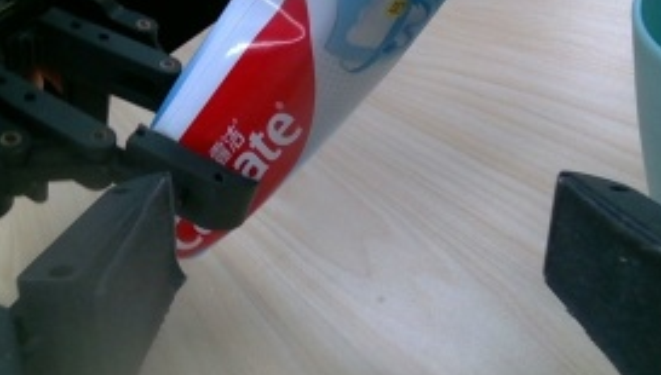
Point (349, 371) and point (301, 252) differ in depth, and the closer of them is point (349, 371).
The distance from the camera to point (136, 308) is 7.5cm.
Point (555, 22) sits 32.0cm from the camera.
The estimated distance from point (349, 371) to point (136, 308) is 15.3cm.
